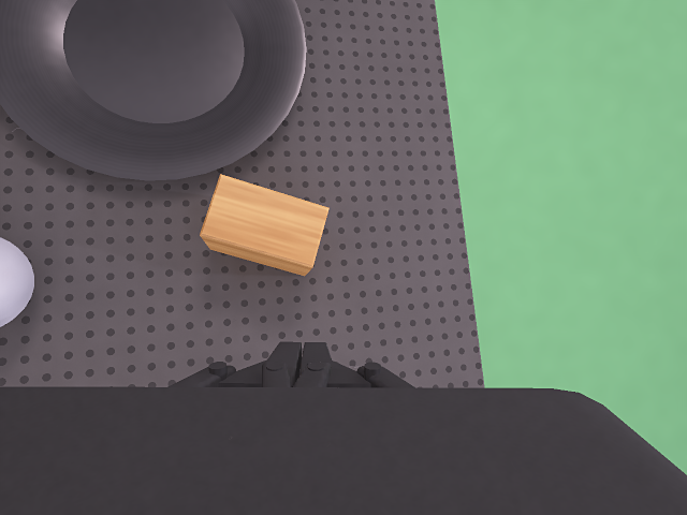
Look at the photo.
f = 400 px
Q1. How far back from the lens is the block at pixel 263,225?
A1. 23.8 centimeters

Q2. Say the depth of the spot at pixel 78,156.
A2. 25.9 centimeters

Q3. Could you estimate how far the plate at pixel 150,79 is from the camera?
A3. 28.6 centimeters

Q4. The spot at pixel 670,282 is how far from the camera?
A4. 145.1 centimeters

